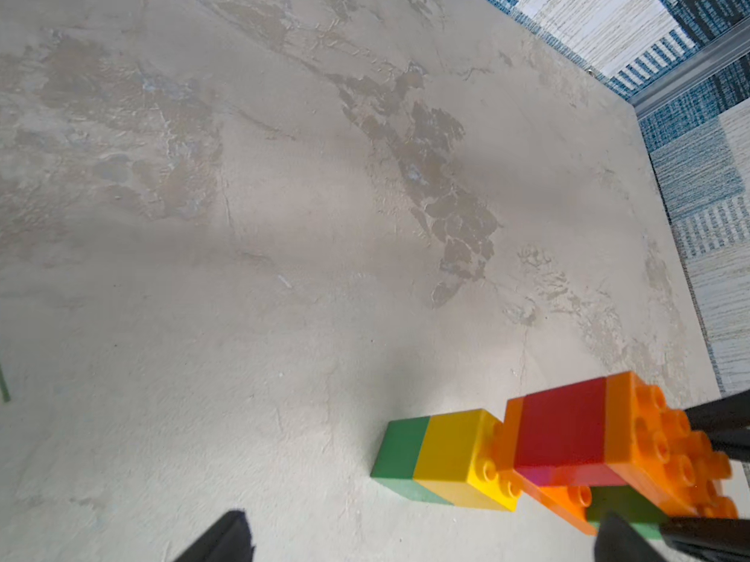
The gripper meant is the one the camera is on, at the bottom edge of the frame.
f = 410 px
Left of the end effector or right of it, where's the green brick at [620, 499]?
Right
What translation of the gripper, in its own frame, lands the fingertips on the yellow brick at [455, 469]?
0.012 m right, 0.051 m down and 0.064 m forward
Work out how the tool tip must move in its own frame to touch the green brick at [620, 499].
0.078 m right, 0.050 m down and 0.049 m forward
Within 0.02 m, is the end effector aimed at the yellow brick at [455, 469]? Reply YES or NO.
NO
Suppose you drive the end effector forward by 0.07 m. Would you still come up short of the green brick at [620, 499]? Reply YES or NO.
NO
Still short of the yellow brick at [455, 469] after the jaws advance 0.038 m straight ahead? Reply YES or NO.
YES
